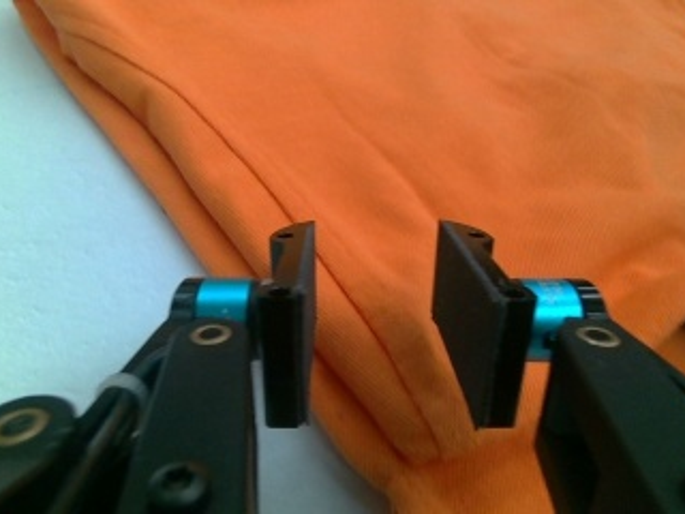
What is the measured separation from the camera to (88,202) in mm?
141

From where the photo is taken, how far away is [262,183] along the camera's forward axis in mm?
142

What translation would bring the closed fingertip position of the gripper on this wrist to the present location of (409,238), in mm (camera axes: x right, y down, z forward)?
(14, -13, 40)

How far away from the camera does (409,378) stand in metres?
0.10

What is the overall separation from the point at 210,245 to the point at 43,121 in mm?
86

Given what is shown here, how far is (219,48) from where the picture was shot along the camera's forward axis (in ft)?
0.63

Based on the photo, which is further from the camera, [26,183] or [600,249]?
[600,249]

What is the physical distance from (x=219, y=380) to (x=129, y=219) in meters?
0.10

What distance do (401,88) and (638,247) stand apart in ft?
0.38

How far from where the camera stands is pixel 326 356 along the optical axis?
10.9cm

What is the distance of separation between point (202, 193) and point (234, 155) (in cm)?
1.8

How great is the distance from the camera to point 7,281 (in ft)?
0.39

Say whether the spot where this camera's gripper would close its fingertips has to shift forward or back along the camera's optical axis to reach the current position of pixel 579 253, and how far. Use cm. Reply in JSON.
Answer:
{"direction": "forward", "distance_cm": 5.2}

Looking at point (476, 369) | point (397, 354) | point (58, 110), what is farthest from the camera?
point (58, 110)

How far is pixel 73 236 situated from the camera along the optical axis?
0.13 metres

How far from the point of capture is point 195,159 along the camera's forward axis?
0.14 meters

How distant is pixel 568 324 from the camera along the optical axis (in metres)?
0.07

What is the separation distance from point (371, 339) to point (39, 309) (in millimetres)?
85

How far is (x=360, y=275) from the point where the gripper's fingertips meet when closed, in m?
0.01

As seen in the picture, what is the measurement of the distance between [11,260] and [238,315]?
84 millimetres

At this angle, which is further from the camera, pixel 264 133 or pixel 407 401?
pixel 264 133

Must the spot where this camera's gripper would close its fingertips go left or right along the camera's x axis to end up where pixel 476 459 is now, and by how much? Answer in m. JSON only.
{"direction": "right", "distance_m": 0.021}

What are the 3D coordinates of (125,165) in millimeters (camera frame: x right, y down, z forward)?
(-72, -30, 152)

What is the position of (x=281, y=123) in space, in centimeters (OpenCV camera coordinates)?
(-2.3, -5.1, 17.6)

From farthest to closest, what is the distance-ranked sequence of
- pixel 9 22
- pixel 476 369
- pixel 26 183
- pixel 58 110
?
pixel 9 22 > pixel 58 110 > pixel 26 183 > pixel 476 369

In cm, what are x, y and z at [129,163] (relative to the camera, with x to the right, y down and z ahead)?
(-7.1, -3.1, 15.3)

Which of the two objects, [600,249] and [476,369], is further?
[600,249]
